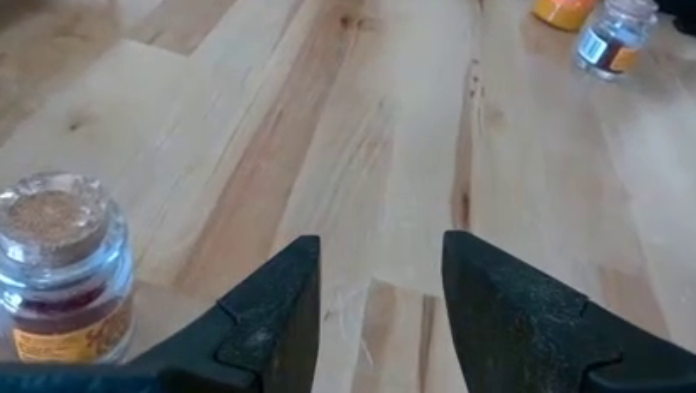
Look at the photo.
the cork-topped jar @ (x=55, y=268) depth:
14.5cm
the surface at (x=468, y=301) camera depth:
9.2cm
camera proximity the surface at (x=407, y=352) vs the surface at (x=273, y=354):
The surface at (x=273, y=354)
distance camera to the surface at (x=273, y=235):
24.2cm
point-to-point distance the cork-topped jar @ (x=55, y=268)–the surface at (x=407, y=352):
12.8cm
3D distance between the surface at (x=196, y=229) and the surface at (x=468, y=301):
16.5cm
